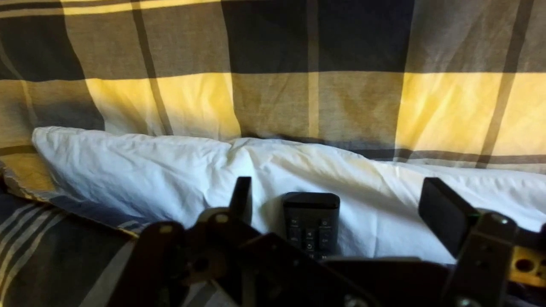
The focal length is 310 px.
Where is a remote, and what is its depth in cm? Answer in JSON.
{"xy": [312, 219], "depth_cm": 27.0}
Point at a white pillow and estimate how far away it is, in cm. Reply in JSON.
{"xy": [140, 166], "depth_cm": 28.7}
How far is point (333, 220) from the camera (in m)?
0.268
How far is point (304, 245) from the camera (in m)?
0.277
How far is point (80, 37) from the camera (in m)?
0.300
